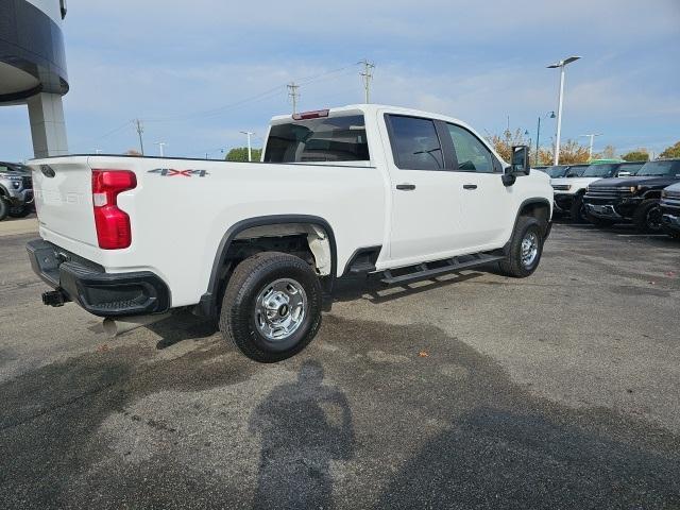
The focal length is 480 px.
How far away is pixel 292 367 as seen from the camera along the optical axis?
12.1ft

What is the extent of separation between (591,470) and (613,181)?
11.1 metres

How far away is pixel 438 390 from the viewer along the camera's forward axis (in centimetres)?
327

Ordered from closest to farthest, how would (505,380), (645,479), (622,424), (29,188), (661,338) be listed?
(645,479) → (622,424) → (505,380) → (661,338) → (29,188)

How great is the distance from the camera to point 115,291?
2.95 metres

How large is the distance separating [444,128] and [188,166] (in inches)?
123

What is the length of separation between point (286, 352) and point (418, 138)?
2.55m

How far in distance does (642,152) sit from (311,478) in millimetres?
65488

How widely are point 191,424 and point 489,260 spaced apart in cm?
398

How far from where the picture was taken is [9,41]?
513 inches

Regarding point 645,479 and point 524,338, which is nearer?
point 645,479

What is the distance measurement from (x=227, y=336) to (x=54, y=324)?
2394 millimetres

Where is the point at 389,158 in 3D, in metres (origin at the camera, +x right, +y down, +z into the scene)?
(0.46, -0.89, 4.41)

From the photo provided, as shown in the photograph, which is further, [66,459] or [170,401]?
[170,401]

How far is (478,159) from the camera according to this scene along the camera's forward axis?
5.58m

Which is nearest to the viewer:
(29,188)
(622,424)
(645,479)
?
(645,479)

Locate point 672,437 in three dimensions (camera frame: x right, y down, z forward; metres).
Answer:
(1.88, 1.03, 2.70)

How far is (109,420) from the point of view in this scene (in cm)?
294

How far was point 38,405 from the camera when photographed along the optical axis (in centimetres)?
312

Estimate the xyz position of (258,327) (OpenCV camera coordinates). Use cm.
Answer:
(-61, 54, 356)

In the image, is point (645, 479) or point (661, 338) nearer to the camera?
point (645, 479)

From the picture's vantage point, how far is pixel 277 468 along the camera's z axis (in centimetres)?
247

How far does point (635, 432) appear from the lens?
2748mm
